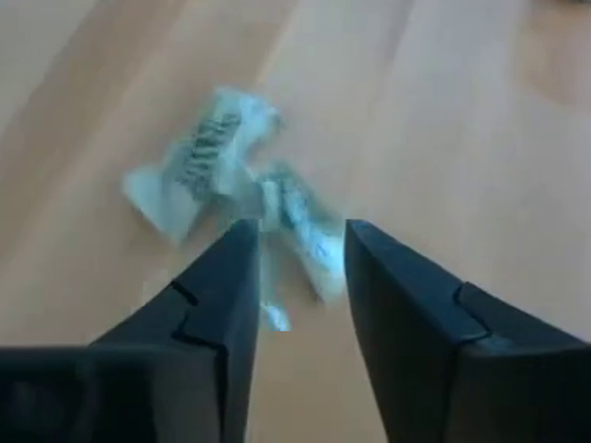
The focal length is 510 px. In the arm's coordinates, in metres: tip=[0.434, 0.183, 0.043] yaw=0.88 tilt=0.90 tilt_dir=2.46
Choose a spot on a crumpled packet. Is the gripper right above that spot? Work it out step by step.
Crumpled packet: at (307, 229)
Going straight down, the gripper lands at: (302, 310)
Error right in the picture ≈ 0.000 m
Error up in the picture ≈ 0.018 m
Picture right, in the arm's axes = (cos(yaw), sin(yaw)) = (cos(0.88), sin(0.88)) = (0.637, 0.771)
Picture up, in the arm's axes = (-sin(yaw), cos(yaw)) = (-0.771, 0.637)
Move = error right * picture right + error up * picture up = 0.000 * (0.637, 0.771) + 0.018 * (-0.771, 0.637) = (-0.014, 0.011) m
New position = tip + move = (0.434, 0.183) + (-0.014, 0.011) = (0.420, 0.194) m
Distance to move = sqrt((-0.014)^2 + 0.011^2) = 0.018 m
Lined up (within 0.02 m)? 0.018 < 0.02, so yes
